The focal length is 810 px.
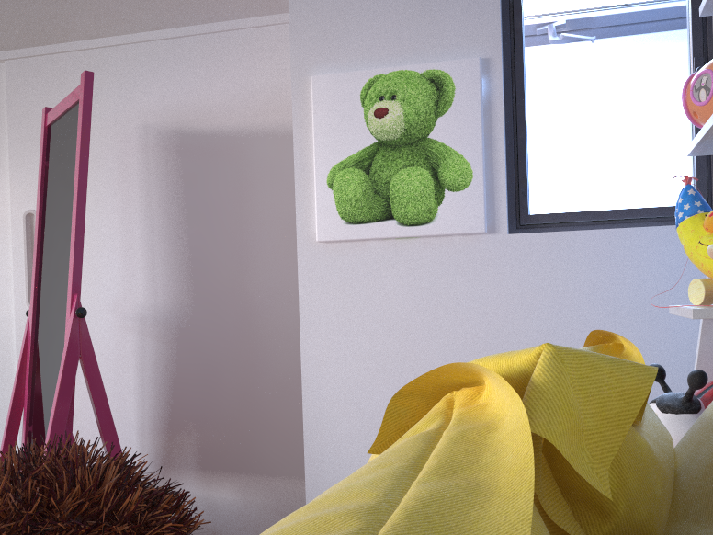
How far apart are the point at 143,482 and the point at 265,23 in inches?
92.1

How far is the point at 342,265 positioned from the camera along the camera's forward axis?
2.17 metres

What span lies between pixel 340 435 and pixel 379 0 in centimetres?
115

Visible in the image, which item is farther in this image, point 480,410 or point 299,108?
point 299,108

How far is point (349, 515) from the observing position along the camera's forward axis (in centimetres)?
32

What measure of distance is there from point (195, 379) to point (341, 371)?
0.72 meters

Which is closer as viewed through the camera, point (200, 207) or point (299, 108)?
point (299, 108)

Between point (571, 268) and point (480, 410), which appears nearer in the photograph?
point (480, 410)

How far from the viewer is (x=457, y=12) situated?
2107 mm

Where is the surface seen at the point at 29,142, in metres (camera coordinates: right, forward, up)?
(-1.14, 2.86, 0.43)

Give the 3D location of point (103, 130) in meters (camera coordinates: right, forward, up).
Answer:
(-0.86, 2.79, 0.47)

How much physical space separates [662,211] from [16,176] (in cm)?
213

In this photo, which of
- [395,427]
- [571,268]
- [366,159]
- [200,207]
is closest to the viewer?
[395,427]

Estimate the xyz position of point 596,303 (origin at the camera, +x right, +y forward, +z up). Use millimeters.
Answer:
(588, 1993, -89)

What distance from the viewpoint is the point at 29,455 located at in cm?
45

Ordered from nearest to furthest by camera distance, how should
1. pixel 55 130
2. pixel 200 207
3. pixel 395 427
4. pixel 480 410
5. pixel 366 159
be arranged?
1. pixel 480 410
2. pixel 395 427
3. pixel 366 159
4. pixel 55 130
5. pixel 200 207

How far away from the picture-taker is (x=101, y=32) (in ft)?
9.02

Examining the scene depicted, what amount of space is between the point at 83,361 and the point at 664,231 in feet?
4.91

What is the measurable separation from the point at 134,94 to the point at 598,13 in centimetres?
152

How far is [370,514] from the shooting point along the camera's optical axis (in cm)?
32

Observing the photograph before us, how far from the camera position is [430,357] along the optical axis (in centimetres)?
210

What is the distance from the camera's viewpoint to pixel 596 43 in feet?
6.80

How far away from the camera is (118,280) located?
9.04ft
